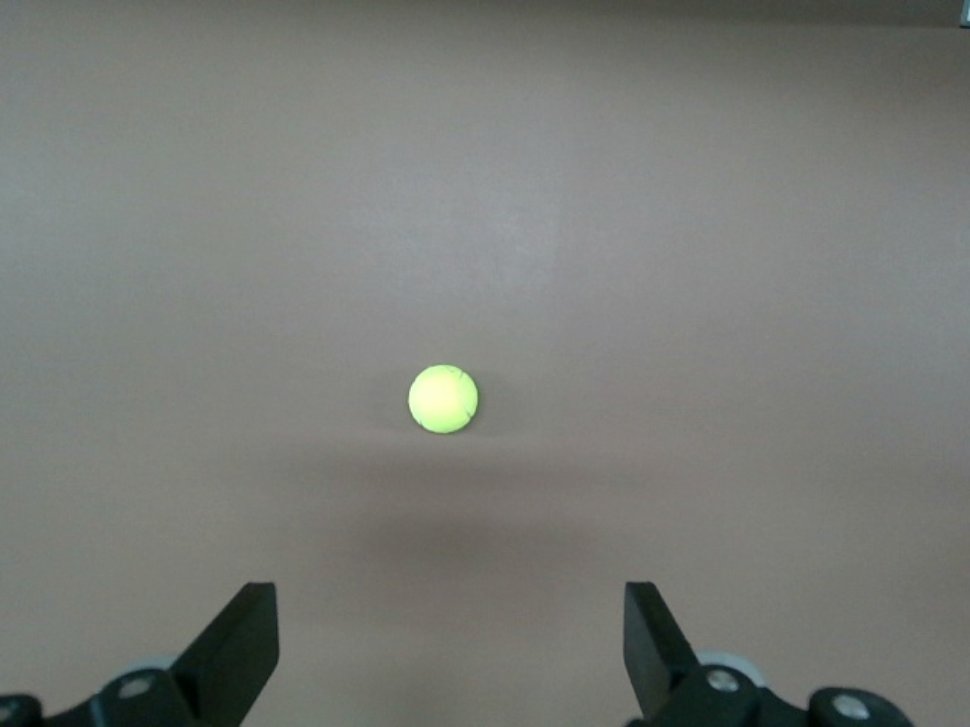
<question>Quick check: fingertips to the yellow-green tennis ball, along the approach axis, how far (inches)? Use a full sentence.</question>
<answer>Projected onto the approach axis, the distance from the fingertips to the yellow-green tennis ball comes to 15 in.</answer>
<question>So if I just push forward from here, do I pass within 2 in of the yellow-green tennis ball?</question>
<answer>yes</answer>
